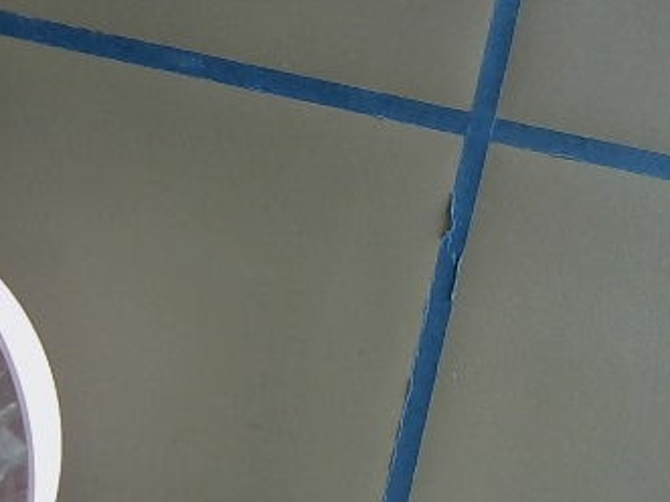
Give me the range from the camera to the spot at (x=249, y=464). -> about 39.0 centimeters
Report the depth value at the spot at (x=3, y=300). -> about 32.2 centimeters
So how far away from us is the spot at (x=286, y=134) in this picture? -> about 38.7 centimeters
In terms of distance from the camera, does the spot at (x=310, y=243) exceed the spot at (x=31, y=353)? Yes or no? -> yes
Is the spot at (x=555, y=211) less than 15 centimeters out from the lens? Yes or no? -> no
